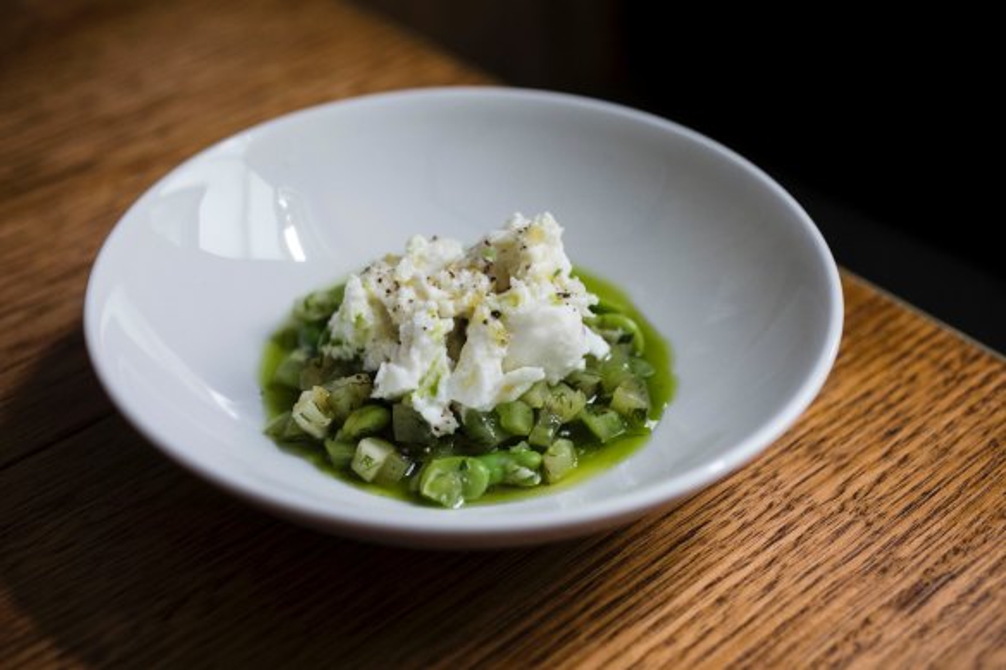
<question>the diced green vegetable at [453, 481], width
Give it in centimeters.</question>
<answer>1.9</answer>
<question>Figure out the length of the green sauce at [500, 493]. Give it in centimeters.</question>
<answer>12.0</answer>
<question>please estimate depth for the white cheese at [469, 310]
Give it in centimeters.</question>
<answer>49.7</answer>
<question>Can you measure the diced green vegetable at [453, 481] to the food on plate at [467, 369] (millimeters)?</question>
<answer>35</answer>
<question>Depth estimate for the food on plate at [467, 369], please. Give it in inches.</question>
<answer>19.2</answer>
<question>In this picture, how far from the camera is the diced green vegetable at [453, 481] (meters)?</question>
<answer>0.470</answer>
